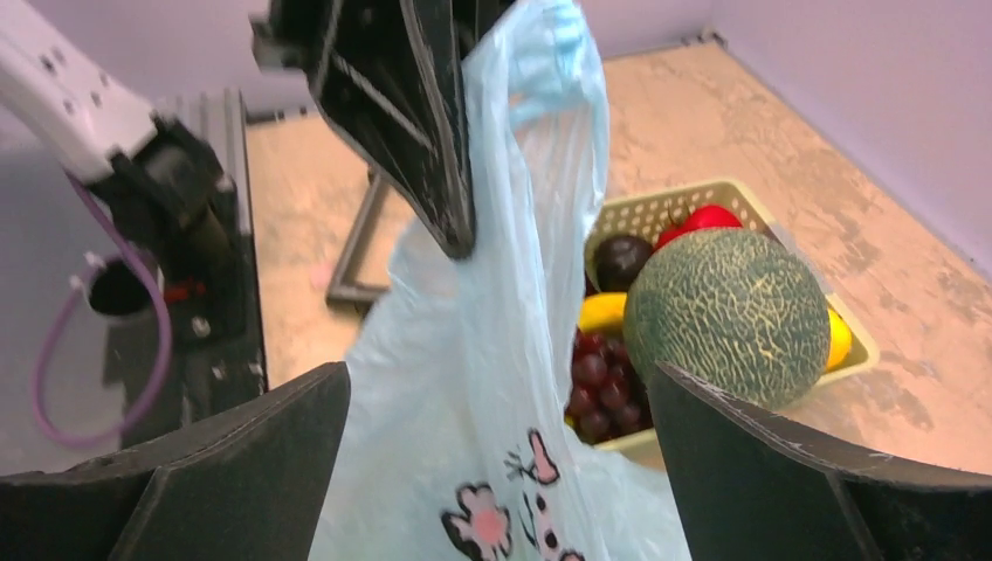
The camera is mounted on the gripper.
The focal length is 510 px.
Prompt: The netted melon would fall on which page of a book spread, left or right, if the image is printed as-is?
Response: right

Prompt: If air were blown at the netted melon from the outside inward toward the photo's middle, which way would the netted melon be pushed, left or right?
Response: left

